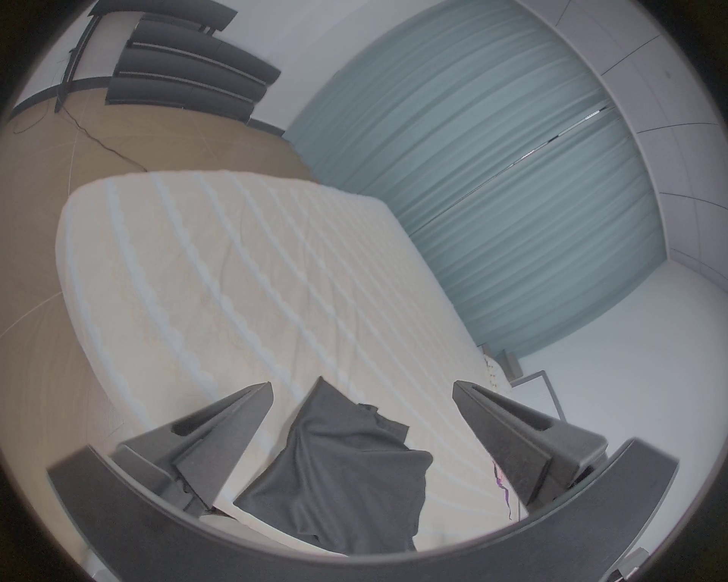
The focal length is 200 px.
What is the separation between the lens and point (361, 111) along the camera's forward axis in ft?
4.435

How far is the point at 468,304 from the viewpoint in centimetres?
168.1

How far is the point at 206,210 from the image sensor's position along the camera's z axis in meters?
0.243

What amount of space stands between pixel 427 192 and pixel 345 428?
1664mm

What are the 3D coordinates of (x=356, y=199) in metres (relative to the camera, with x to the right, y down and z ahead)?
(-0.034, -0.433, 0.877)

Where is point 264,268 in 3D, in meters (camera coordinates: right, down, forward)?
(-0.158, -0.037, 0.294)

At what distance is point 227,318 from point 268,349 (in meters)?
0.066

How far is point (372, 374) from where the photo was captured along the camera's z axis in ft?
1.211

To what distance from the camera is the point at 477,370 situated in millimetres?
1082

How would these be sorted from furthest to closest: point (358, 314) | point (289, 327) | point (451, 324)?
point (451, 324)
point (358, 314)
point (289, 327)

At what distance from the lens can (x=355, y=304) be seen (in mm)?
442

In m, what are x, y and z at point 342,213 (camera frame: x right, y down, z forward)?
(-0.071, -0.270, 0.654)

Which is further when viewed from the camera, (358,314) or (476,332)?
(476,332)

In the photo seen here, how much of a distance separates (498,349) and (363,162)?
2.240 m

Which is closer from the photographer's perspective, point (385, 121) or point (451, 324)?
point (451, 324)

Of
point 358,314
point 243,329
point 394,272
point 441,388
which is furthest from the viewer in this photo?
point 394,272

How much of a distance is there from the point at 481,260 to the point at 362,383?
1588 mm

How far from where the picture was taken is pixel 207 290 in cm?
20.5

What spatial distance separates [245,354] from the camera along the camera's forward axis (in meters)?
0.209

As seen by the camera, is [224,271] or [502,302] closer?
[224,271]

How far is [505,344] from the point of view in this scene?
1697 mm

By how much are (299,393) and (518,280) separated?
6.138 feet

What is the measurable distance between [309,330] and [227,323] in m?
0.128
